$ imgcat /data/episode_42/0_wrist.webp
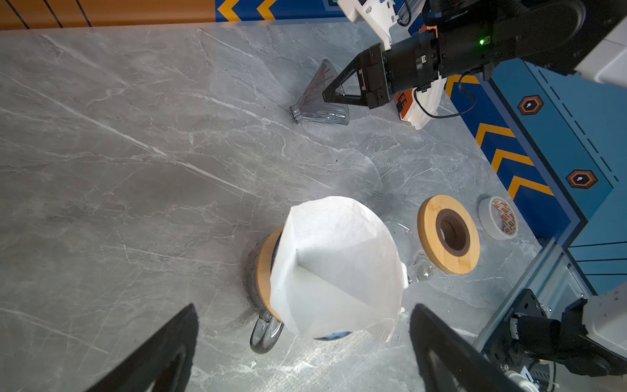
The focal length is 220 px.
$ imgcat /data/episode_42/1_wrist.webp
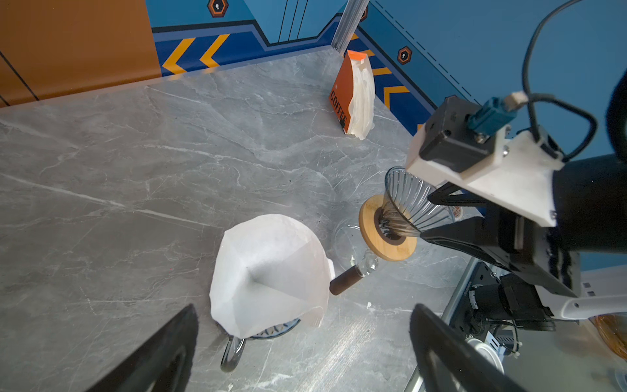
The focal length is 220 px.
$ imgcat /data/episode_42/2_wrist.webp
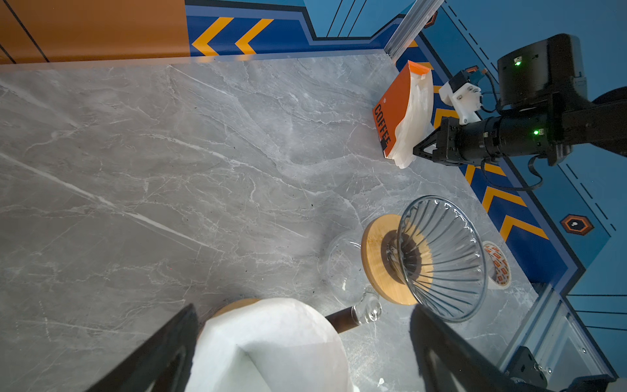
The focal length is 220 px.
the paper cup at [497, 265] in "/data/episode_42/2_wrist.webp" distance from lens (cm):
49.1
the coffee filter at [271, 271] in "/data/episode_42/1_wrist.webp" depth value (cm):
25.8
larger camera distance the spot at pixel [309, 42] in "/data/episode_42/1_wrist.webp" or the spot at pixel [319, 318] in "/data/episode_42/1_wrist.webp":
spot at pixel [309, 42] in "/data/episode_42/1_wrist.webp"
